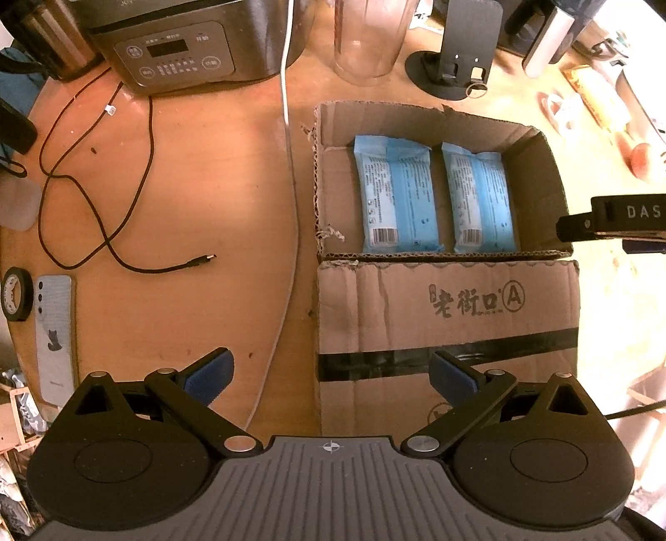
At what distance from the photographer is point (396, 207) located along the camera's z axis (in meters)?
0.26

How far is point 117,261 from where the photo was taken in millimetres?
266

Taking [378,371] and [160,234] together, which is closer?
[378,371]

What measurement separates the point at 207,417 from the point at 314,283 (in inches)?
8.27

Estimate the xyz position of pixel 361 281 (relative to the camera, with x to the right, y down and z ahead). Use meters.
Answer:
(0.020, 0.001, 0.191)

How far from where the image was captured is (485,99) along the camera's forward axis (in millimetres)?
311

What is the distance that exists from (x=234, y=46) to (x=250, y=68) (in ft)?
0.12

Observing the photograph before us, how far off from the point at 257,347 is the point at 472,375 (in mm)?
204

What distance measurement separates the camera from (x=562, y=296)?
198 millimetres

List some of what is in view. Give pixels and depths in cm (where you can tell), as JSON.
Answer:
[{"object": "cooker", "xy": [179, 41], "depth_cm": 17.9}, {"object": "open cardboard box", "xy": [537, 174], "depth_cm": 24.8}, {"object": "black cable", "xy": [104, 233]}]

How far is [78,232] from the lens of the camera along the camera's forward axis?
26.6 centimetres

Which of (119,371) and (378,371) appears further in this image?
(119,371)

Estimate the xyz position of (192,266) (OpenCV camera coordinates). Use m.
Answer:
(-0.127, -0.013, 0.268)

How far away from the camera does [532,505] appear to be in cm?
3.6

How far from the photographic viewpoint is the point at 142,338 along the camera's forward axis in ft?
0.85

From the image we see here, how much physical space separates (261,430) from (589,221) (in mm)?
305

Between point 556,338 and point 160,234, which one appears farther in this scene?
point 160,234

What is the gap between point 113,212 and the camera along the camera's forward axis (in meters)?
0.27
